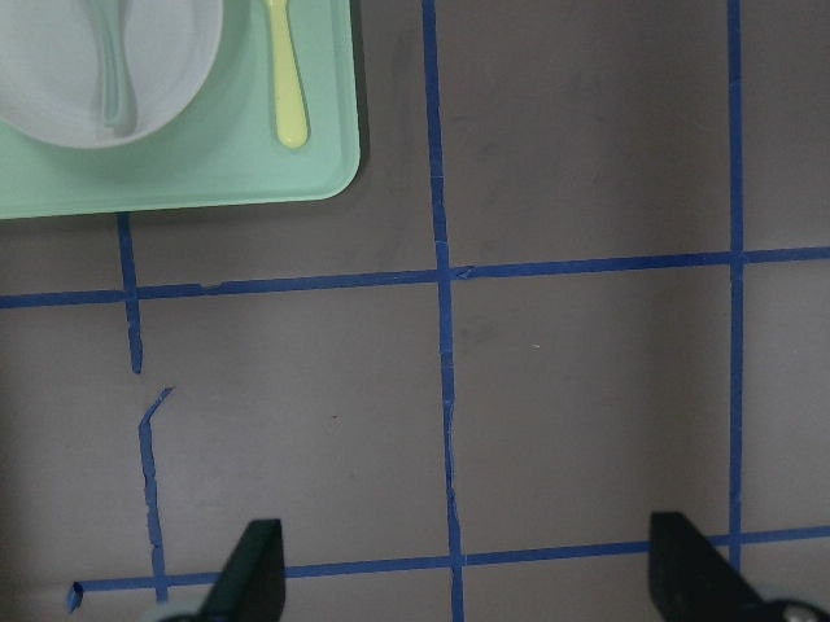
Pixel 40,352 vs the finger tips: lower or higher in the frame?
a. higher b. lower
a.
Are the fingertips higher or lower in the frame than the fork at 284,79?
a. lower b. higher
a.
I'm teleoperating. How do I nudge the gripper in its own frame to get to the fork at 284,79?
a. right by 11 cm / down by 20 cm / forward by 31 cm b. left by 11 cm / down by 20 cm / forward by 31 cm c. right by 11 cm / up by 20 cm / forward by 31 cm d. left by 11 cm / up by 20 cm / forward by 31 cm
d.
